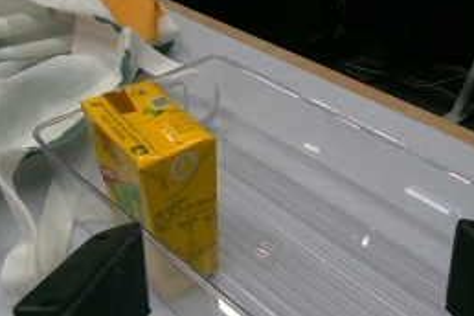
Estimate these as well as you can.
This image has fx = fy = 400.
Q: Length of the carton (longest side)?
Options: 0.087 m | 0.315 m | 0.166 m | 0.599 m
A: 0.087 m
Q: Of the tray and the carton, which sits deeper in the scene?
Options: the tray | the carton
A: the tray
